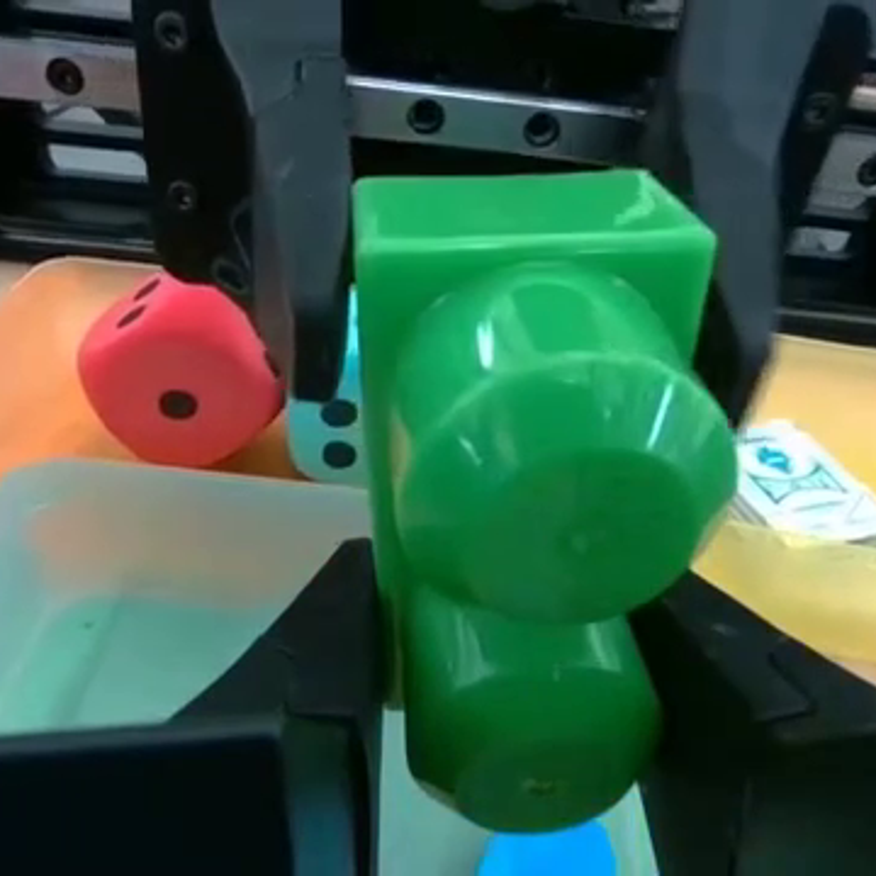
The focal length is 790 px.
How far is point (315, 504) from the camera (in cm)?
30.5
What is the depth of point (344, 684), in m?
0.068
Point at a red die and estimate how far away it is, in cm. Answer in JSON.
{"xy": [181, 380], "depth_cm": 35.9}
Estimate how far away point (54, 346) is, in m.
0.453
